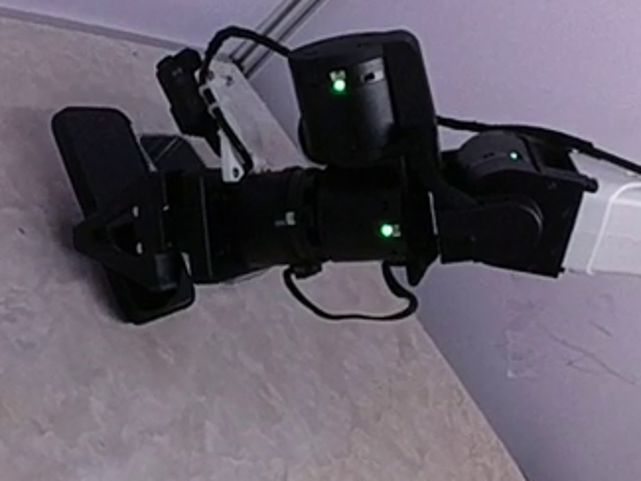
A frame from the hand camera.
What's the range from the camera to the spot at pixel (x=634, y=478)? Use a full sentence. Seen from the camera, the spot at pixel (x=634, y=478) lies at a depth of 73.8 cm.
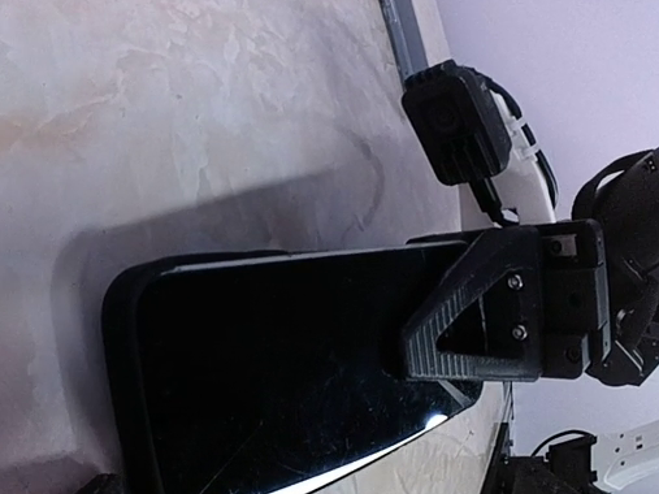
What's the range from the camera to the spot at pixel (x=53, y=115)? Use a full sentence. Seen from the camera, the spot at pixel (x=53, y=115) lies at a depth of 9.3 cm.
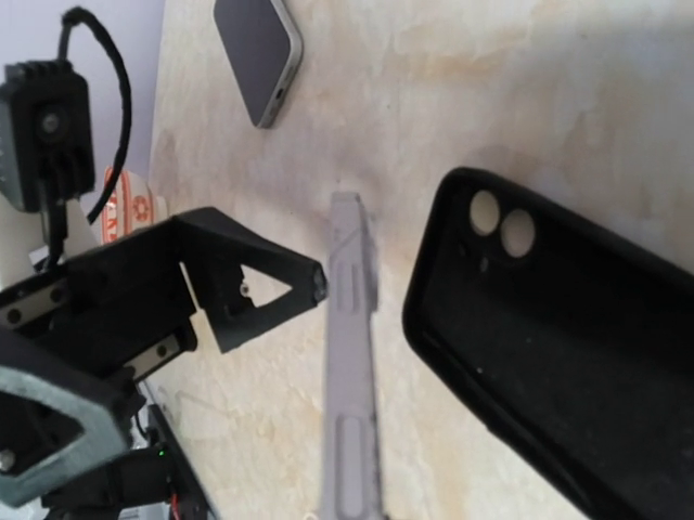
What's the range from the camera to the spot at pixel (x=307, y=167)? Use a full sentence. Seen from the camera, the spot at pixel (x=307, y=167) lies at a depth of 30.8 cm.
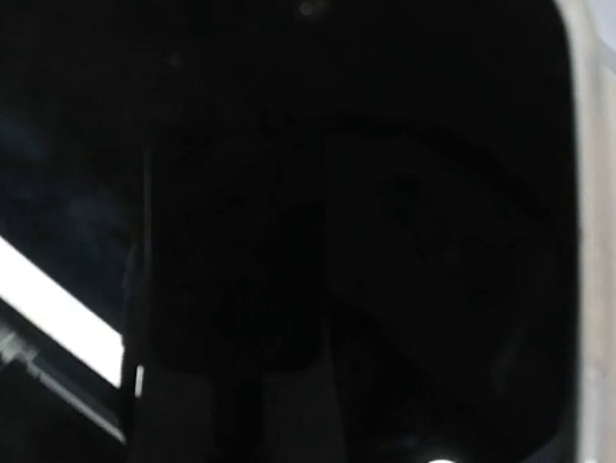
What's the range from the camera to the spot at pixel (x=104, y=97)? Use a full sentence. Seen from the camera, the spot at pixel (x=104, y=97) lies at a depth of 7.2 cm.
